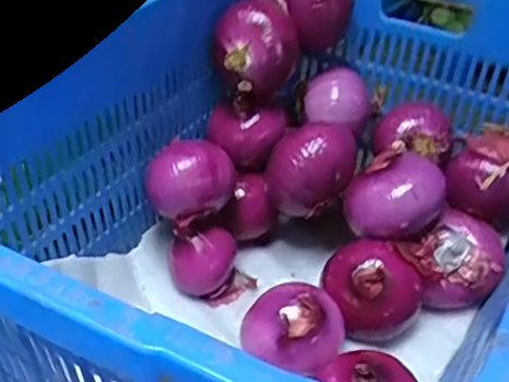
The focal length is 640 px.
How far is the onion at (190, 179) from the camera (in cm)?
67.1
